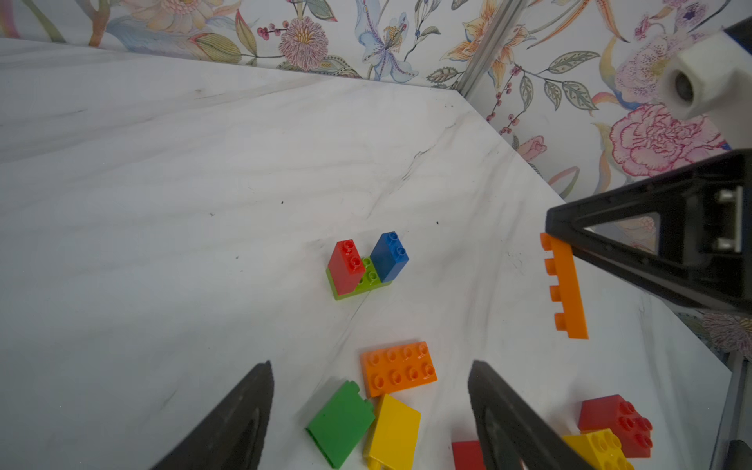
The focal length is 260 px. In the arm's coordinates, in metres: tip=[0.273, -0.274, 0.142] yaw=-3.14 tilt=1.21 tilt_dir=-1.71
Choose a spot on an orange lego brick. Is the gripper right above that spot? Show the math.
Orange lego brick: at (398, 367)
Where the gripper would land: (313, 422)
Offset right in the picture ≈ 0.066 m
Offset up in the picture ≈ 0.039 m
Picture right, in the arm's axes = (cos(yaw), sin(yaw)) = (cos(-3.14), sin(-3.14)) = (-1.000, -0.002)
Picture up, in the arm's axes = (-sin(yaw), cos(yaw)) = (0.002, -1.000)
Move = offset right × picture right + offset up × picture up = 0.066 × (-1.000, -0.002) + 0.039 × (0.002, -1.000) = (-0.066, -0.039) m
New position = tip + move = (0.273, -0.274) + (-0.066, -0.039) = (0.207, -0.313) m
Length of the move = √((-0.066)² + (-0.039)²) = 0.077 m
Lined up (within 0.02 m)? 0.077 ≥ 0.02, so no
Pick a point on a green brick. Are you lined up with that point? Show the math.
Green brick: at (338, 428)
Where the gripper would land: (313, 422)
Offset right in the picture ≈ 0.017 m
Offset up in the picture ≈ -0.002 m
Picture right, in the arm's axes = (cos(yaw), sin(yaw)) = (cos(-3.14), sin(-3.14)) = (-1.000, -0.002)
Picture up, in the arm's axes = (-sin(yaw), cos(yaw)) = (0.002, -1.000)
Move = offset right × picture right + offset up × picture up = 0.017 × (-1.000, -0.002) + (-0.002) × (0.002, -1.000) = (-0.017, 0.002) m
New position = tip + move = (0.273, -0.274) + (-0.017, 0.002) = (0.256, -0.272) m
Length of the move = √((-0.017)² + 0.002²) = 0.017 m
Lined up (within 0.02 m)? 0.017 < 0.02, so yes
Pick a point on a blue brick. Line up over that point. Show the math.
Blue brick: at (390, 258)
Where the gripper would land: (313, 422)
Offset right in the picture ≈ 0.049 m
Offset up in the picture ≈ 0.118 m
Picture right, in the arm's axes = (cos(yaw), sin(yaw)) = (cos(-3.14), sin(-3.14)) = (-1.000, -0.002)
Picture up, in the arm's axes = (-sin(yaw), cos(yaw)) = (0.002, -1.000)
Move = offset right × picture right + offset up × picture up = 0.049 × (-1.000, -0.002) + 0.118 × (0.002, -1.000) = (-0.049, -0.118) m
New position = tip + move = (0.273, -0.274) + (-0.049, -0.118) = (0.224, -0.392) m
Length of the move = √((-0.049)² + (-0.118)²) = 0.128 m
Lined up to begin with (within 0.02 m)? 0.128 ≥ 0.02, so no
